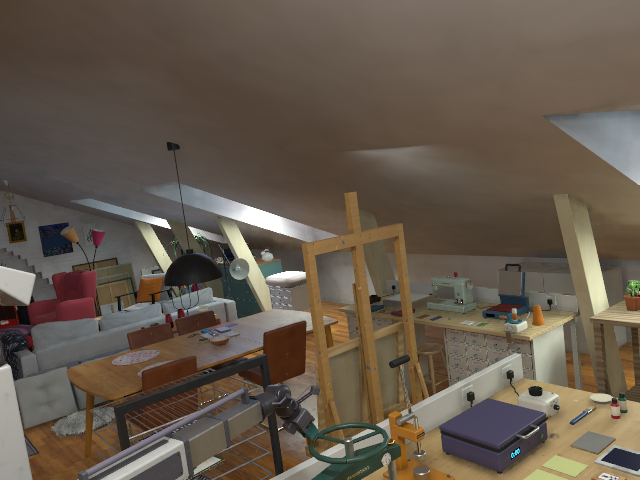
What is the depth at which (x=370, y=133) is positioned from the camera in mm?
3528

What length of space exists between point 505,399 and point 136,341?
3.498 m

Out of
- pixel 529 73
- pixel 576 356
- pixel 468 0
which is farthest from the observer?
pixel 576 356

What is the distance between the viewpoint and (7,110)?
4.602 m

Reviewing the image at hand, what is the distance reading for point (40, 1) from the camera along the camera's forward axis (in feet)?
8.671

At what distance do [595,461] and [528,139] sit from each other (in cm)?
172.3

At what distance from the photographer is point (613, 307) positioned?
421.2 centimetres

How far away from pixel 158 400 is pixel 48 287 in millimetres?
9466

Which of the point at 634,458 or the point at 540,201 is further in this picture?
the point at 540,201

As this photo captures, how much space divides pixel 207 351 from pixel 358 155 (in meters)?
2.049

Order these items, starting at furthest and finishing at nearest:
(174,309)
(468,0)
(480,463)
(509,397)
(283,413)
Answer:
(174,309), (509,397), (480,463), (468,0), (283,413)

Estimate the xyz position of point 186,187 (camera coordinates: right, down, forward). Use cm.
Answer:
(-173.9, -68.4, 742.9)

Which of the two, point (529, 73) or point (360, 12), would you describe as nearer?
point (360, 12)

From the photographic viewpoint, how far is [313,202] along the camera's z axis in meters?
5.823

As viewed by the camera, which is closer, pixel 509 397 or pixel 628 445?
pixel 628 445

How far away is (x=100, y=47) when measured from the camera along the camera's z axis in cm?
302.7

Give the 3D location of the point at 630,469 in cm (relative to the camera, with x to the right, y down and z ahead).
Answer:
(111.0, 82.0, 203.8)

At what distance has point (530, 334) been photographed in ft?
13.007

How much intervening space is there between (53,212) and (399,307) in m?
7.449

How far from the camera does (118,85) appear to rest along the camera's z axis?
3.543 meters

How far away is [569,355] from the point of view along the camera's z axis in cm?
562.9

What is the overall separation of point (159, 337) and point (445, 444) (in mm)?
3579

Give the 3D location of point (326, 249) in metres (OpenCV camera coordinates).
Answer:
(0.030, 0.044, 2.659)
